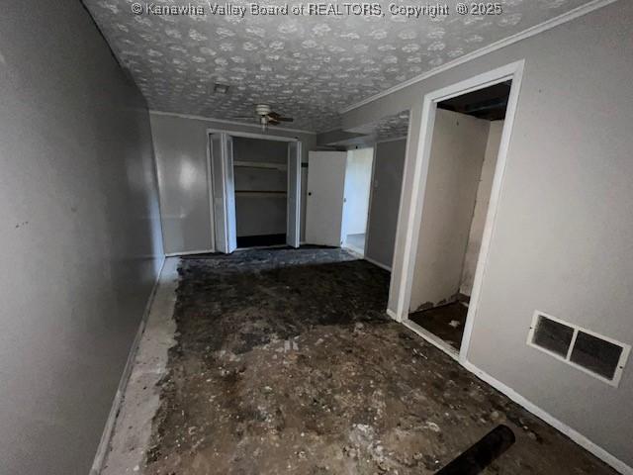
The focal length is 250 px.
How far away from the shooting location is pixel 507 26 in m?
1.40

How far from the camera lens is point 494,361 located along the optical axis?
1.74 meters

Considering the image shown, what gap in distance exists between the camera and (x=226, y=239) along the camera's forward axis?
4301mm

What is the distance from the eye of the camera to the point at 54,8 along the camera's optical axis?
1070mm

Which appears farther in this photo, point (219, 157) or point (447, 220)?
point (219, 157)

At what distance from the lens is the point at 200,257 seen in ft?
13.6

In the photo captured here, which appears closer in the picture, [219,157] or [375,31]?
[375,31]

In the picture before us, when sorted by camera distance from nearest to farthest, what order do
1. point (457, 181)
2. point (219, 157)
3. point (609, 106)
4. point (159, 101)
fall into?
point (609, 106), point (457, 181), point (159, 101), point (219, 157)

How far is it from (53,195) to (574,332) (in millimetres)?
2603

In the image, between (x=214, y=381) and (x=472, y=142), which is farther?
(x=472, y=142)

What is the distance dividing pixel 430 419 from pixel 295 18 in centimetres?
249

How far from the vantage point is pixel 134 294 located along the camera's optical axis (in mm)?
2027

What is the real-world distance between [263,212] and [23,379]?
5.14m

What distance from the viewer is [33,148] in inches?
35.1

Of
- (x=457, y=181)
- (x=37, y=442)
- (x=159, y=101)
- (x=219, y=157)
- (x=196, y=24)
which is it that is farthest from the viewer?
(x=219, y=157)

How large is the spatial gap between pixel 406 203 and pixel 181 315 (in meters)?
2.49

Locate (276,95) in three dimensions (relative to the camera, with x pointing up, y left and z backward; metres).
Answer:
(1.55, 0.44, -2.70)

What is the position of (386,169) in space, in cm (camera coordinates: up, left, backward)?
(111, -114, -404)

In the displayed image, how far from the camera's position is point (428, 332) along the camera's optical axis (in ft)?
7.63

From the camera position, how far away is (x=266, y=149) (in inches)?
215

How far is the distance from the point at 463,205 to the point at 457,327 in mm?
1275

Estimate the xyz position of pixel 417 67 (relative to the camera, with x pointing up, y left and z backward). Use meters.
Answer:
(1.34, -0.80, -1.95)

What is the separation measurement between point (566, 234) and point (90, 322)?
2.54m
